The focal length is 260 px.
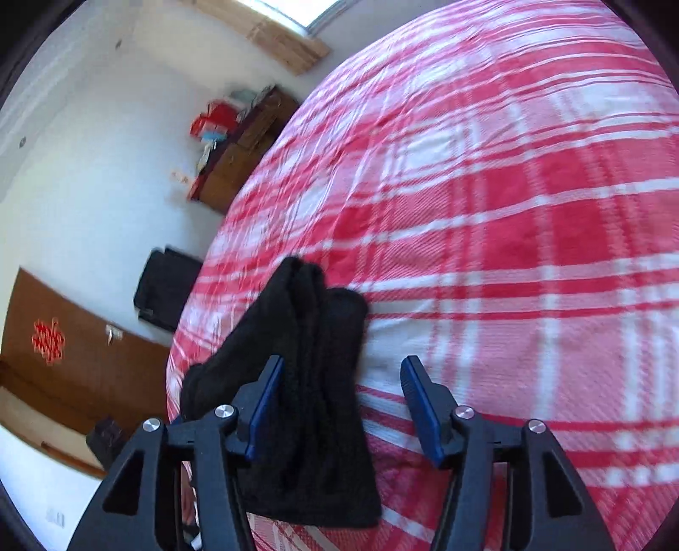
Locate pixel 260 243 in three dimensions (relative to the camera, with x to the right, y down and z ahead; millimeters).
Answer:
(-106, -62, 323)

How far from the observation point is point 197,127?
1.65 meters

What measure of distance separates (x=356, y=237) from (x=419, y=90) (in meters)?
0.19

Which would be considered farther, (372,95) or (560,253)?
(372,95)

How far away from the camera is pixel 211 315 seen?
0.36 m

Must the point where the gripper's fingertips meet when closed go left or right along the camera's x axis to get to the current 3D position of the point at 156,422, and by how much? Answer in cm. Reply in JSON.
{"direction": "left", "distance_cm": 6.2}

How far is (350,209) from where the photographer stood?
0.20 meters

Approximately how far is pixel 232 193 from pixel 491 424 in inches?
74.50

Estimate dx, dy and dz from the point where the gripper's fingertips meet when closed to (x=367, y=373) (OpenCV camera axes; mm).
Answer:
(11, 4, -6)

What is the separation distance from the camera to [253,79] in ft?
5.50

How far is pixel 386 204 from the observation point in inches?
6.56

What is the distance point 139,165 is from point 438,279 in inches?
95.78

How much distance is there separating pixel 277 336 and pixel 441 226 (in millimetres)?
116

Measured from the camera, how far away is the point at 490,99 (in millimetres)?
129

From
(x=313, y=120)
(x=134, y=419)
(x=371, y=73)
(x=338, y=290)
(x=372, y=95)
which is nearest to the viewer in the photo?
(x=338, y=290)

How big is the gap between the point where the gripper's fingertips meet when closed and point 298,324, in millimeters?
41

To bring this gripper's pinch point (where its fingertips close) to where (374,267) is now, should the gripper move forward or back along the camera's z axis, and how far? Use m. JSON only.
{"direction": "forward", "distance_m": 0.021}

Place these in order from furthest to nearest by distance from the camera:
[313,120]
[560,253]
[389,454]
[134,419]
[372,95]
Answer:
[134,419] → [313,120] → [372,95] → [389,454] → [560,253]

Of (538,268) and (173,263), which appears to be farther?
(173,263)

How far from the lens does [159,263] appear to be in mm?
1607

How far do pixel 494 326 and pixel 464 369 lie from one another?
0.02m

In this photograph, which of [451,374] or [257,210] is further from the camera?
[257,210]

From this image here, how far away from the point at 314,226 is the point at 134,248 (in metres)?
2.05

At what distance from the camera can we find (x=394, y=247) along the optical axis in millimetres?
145

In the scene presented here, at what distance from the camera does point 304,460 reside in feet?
0.38

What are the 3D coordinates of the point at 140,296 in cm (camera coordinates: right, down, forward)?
(-149.4, 3.8, 151.2)

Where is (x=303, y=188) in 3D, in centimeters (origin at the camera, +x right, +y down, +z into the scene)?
(-4.6, -12.4, 29.5)
